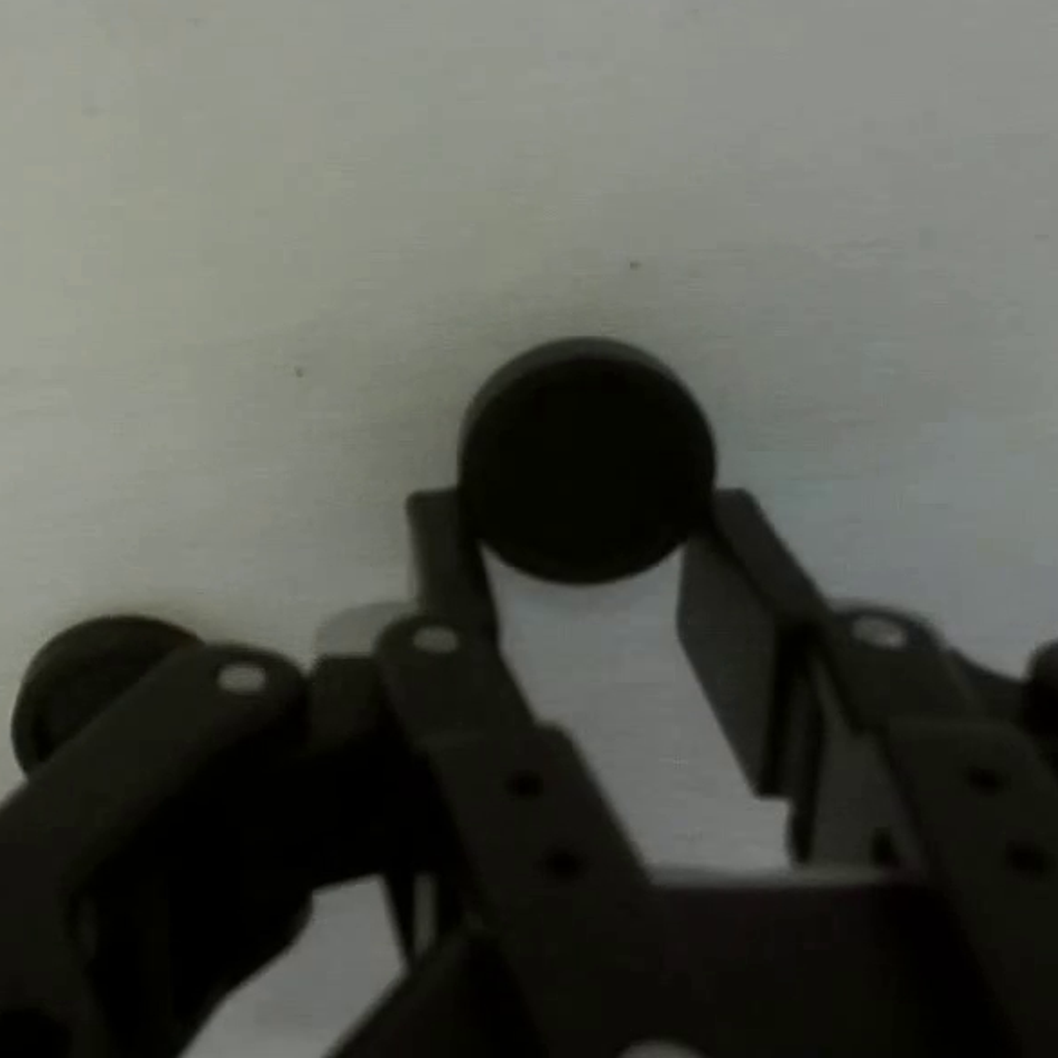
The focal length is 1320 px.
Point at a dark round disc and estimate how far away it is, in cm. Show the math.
Pixel: (585, 432)
Edges: (461, 461), (715, 461)
Size in pixels = 715 - 461 = 254 px
True size ≈ 3.2 cm
Distance = focal length · true size / size in pixels = 1320 · 3.2 / 254 = 16.6 cm
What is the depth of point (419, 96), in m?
0.160
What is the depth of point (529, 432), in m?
0.166
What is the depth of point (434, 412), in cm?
17.7
